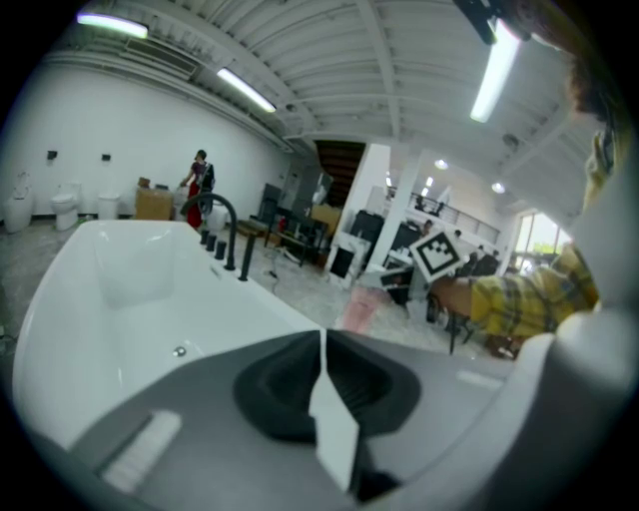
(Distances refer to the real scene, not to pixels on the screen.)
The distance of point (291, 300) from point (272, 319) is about 1.11 m.
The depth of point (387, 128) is 2.08 m.
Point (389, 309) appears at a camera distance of 2.04 m.
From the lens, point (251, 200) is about 3.90 m away.
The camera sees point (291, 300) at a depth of 1.51 m.
